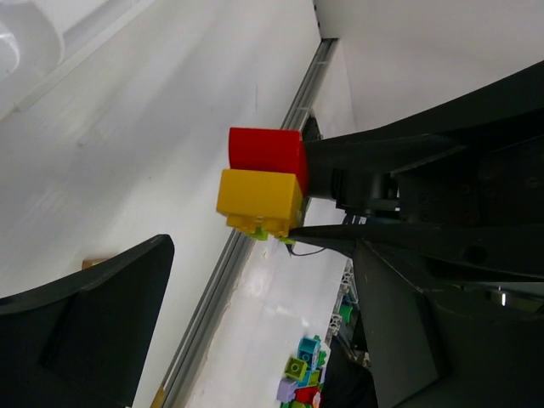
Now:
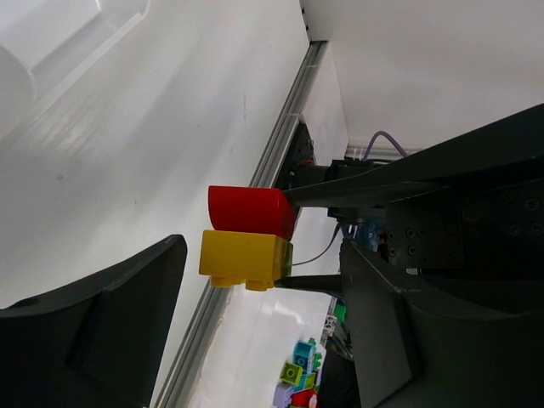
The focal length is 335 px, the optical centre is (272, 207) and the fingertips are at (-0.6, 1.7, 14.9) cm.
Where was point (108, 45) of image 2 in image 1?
[130, 14]
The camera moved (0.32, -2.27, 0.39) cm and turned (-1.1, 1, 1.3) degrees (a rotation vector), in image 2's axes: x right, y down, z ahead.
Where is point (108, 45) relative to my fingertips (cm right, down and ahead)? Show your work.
Match in image 1: (130, 14)
Lens distortion: small
With the camera's turn undone = (130, 14) rotated by (1.1, -1, -1.3) degrees = (117, 7)
Disparity in y = 7 - 45 = -38 px
Pixels from centre = 7 - 207 = -200 px
Depth = (focal length · move down - pixels from centre · move ahead) / disparity = (335 · (-2.27) - (-200) · 0.39) / (-38) = (-760.45 - (-78)) / (-38) = -682.45 / (-38) = 18.0 cm
Right of the camera ≈ -8.9 cm
Down from the camera ≈ -8.8 cm
Offset = (right, down, depth) - fingertips = (-8.9, -8.8, 18.0) - (-0.6, 1.7, 14.9) = (-8.3, -10.5, 3.1) cm
Between the fingers? no
